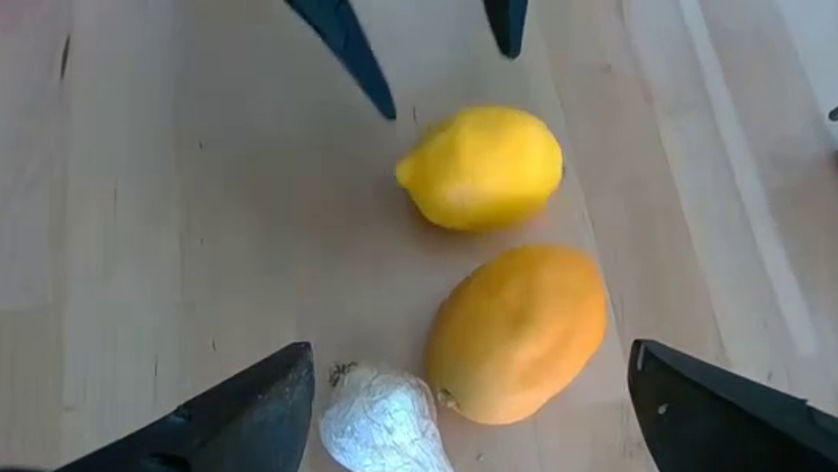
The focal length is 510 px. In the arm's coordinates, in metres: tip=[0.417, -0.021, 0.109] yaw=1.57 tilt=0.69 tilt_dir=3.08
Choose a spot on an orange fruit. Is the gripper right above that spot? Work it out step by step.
Orange fruit: pixel (520, 333)
Where the gripper would land: (436, 403)
Offset right in the picture: about 0.026 m
Offset up in the picture: about 0.021 m
Picture right, in the arm's axes = (cos(yaw), sin(yaw)) = (cos(1.57), sin(1.57)) = (0.001, 1.000)
Picture up, in the arm's axes = (-sin(yaw), cos(yaw)) = (-1.000, 0.001)
Move = offset right * picture right + offset up * picture up = 0.026 * (0.001, 1.000) + 0.021 * (-1.000, 0.001) = (-0.021, 0.026) m
Goal = tip + move = (0.417, -0.021) + (-0.021, 0.026) = (0.396, 0.005) m
Length of the move = sqrt((-0.021)^2 + 0.026^2) = 0.033 m
Lined up (within 0.02 m)? 0.033 >= 0.02, so no
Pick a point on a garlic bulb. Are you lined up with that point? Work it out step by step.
Garlic bulb: pixel (382, 432)
Where the gripper would land: (436, 403)
Offset right in the picture: about -0.019 m
Offset up in the picture: about -0.010 m
Picture right, in the arm's axes = (cos(yaw), sin(yaw)) = (cos(1.57), sin(1.57)) = (0.001, 1.000)
Picture up, in the arm's axes = (-sin(yaw), cos(yaw)) = (-1.000, 0.001)
Move = offset right * picture right + offset up * picture up = -0.019 * (0.001, 1.000) + (-0.010) * (-1.000, 0.001) = (0.010, -0.019) m
Goal = tip + move = (0.417, -0.021) + (0.010, -0.019) = (0.427, -0.040) m
Length of the move = sqrt(0.010^2 + (-0.019)^2) = 0.021 m
Lined up (within 0.02 m)? 0.021 >= 0.02, so no
